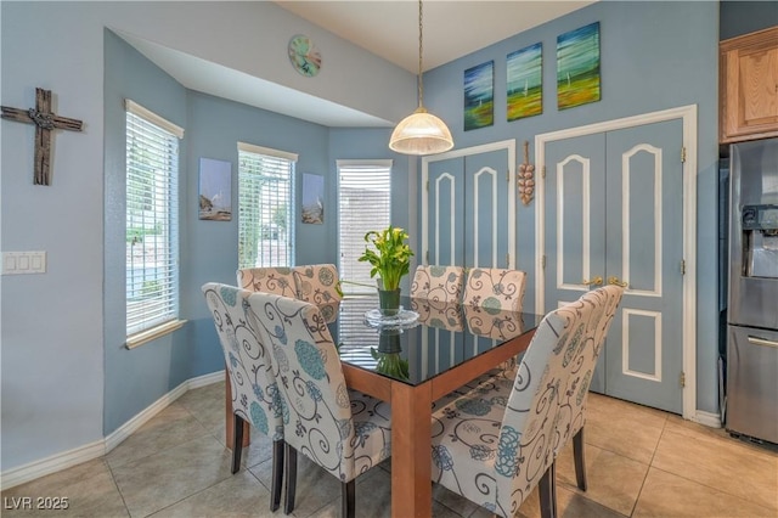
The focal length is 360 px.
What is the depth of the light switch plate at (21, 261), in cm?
184.5
